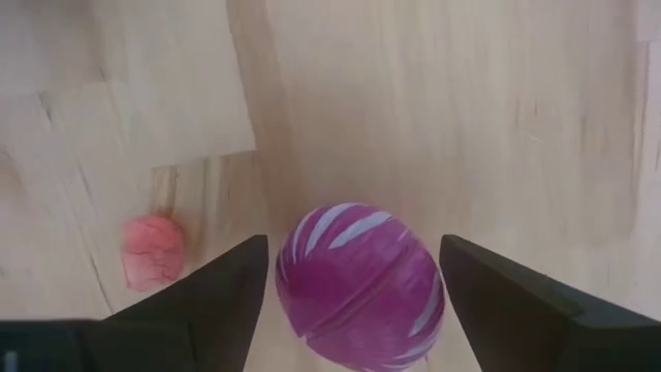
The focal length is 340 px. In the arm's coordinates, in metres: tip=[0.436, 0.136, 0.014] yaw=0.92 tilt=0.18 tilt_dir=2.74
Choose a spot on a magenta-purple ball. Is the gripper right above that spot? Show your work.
Magenta-purple ball: at (355, 284)
Going straight down, the gripper lands at: (360, 245)
Offset right in the image ≈ -0.002 m
Offset up in the image ≈ -0.005 m
Image right, in the arm's axes = (cos(yaw), sin(yaw)) = (cos(0.92), sin(0.92)) = (0.606, 0.796)
Image up, in the arm's axes = (-sin(yaw), cos(yaw)) = (-0.796, 0.606)
Move = offset right × image right + offset up × image up = -0.002 × (0.606, 0.796) + (-0.005) × (-0.796, 0.606) = (0.003, -0.005) m
Target = tip + move = (0.436, 0.136) + (0.003, -0.005) = (0.439, 0.131) m
Length of the move = √(0.003² + (-0.005)²) = 0.006 m
Lined up (within 0.02 m)? 0.006 < 0.02, so yes
